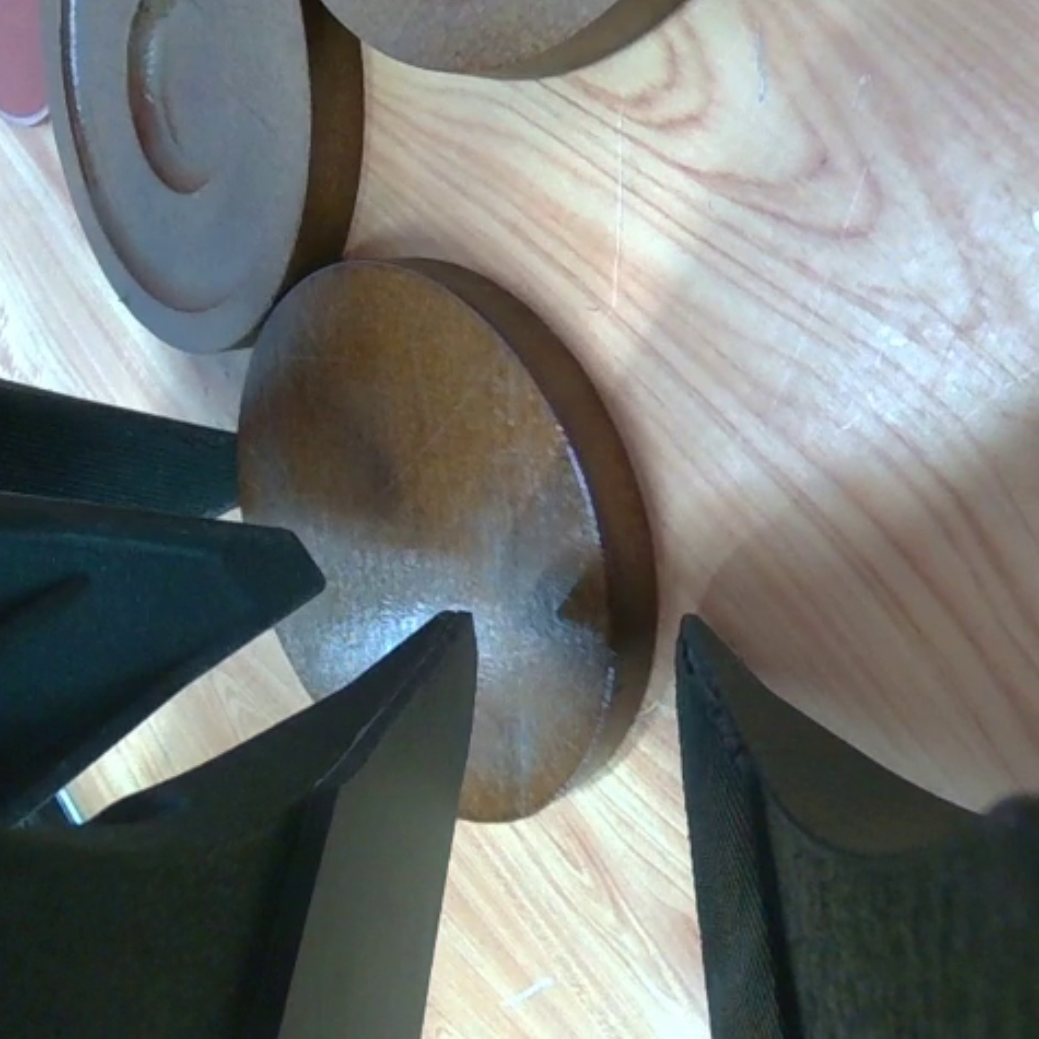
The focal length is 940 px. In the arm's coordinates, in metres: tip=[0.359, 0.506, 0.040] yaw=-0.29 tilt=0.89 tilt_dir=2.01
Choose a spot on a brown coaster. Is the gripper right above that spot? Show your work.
Brown coaster: at (432, 442)
Going straight down, the gripper lands at: (578, 628)
Gap right in the image ≈ -0.032 m
Gap up in the image ≈ 0.027 m
Image right, in the arm's axes = (cos(yaw), sin(yaw)) = (cos(-0.29), sin(-0.29)) = (0.958, -0.286)
Image up, in the arm's axes = (-sin(yaw), cos(yaw)) = (0.286, 0.958)
Move = gap right · image right + gap up · image up = -0.032 · (0.958, -0.286) + 0.027 · (0.286, 0.958) = (-0.023, 0.035) m
Goal = tip + move = (0.359, 0.506) + (-0.023, 0.035) = (0.336, 0.541) m
Length of the move = √((-0.023)² + 0.035²) = 0.042 m
Lined up (within 0.02 m)? 0.042 ≥ 0.02, so no
